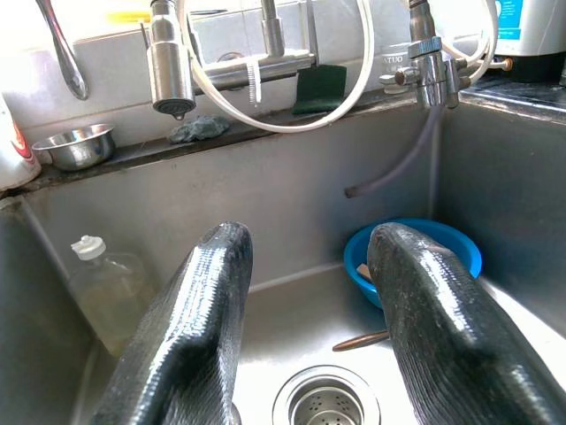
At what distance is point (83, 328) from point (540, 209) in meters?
0.537

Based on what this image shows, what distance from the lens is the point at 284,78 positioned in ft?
1.386

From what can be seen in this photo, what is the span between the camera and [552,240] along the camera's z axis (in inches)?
13.86

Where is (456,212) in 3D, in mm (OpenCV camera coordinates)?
(234, 4, 481)

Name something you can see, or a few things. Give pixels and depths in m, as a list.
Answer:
- drain [326,403]: 0.366 m

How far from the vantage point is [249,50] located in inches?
17.12

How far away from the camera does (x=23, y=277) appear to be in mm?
351

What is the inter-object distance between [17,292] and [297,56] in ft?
1.267

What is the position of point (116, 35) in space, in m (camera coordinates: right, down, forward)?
(-0.198, -0.202, 0.405)

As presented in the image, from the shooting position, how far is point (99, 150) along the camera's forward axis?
391 millimetres

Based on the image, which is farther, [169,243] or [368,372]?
[169,243]

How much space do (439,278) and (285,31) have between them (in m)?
0.422

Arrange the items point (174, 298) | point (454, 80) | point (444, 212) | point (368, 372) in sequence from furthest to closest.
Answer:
point (444, 212)
point (368, 372)
point (454, 80)
point (174, 298)

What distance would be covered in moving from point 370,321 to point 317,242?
13.1 centimetres

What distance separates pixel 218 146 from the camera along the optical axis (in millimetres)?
411

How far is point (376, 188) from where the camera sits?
498mm

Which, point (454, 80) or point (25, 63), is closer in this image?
point (454, 80)

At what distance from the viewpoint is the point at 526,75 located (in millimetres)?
418
